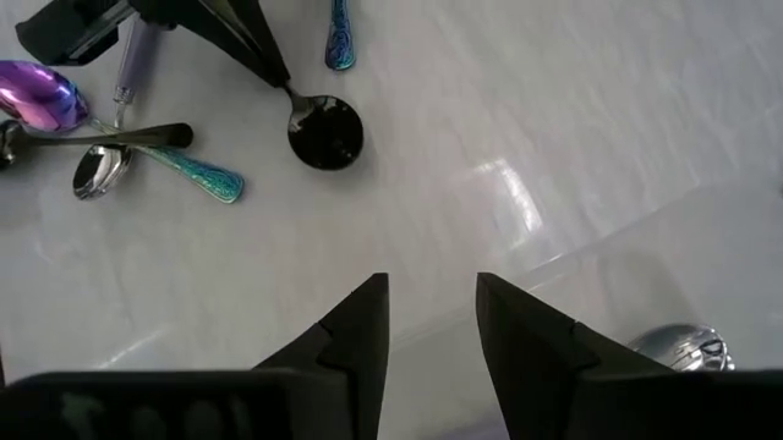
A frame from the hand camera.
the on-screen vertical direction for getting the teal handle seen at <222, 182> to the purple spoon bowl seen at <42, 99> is up
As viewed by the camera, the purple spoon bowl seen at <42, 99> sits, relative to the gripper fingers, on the left.
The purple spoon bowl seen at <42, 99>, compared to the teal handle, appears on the left side in the image.
